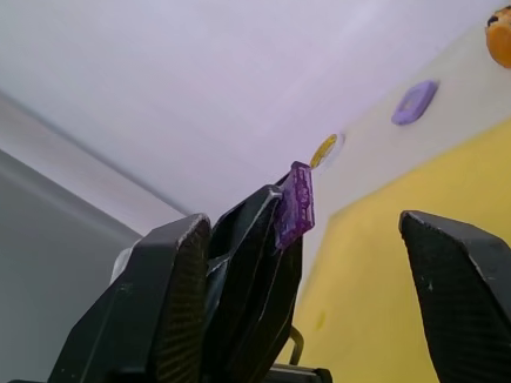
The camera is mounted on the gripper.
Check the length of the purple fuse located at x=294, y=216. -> Around 1.9 cm, longest side.
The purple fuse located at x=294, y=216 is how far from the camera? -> Looks like 10.6 cm.
